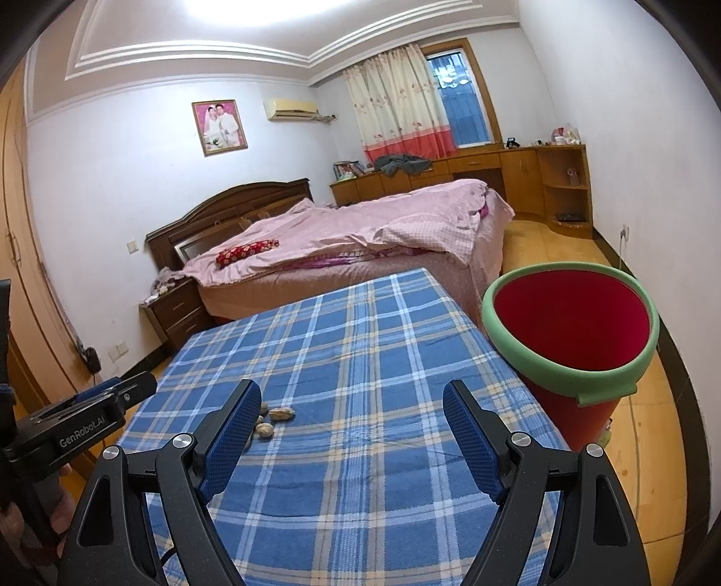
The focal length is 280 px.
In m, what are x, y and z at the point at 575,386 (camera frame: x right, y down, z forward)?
(0.203, 0.072, 0.189)

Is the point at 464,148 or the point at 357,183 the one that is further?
the point at 357,183

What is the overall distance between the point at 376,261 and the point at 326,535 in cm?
93.8

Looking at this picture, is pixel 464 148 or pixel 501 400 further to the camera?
pixel 464 148

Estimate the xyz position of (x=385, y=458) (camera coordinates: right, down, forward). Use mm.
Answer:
(26, 122, 204)

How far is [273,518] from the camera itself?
171 mm

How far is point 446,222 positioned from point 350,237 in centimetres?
40.0

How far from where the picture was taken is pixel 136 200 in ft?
5.287

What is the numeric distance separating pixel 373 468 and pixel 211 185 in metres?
2.744

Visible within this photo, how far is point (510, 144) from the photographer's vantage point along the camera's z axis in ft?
7.917

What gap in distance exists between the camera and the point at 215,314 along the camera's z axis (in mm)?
1839

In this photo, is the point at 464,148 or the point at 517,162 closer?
the point at 517,162

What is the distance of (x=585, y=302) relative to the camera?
1.075 ft

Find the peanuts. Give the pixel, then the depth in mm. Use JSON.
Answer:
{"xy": [283, 414], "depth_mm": 276}

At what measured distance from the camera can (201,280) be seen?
1.749m

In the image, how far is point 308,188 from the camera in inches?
126.04

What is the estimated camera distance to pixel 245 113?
2.381m

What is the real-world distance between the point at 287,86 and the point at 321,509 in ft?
13.748

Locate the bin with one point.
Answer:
(568, 361)
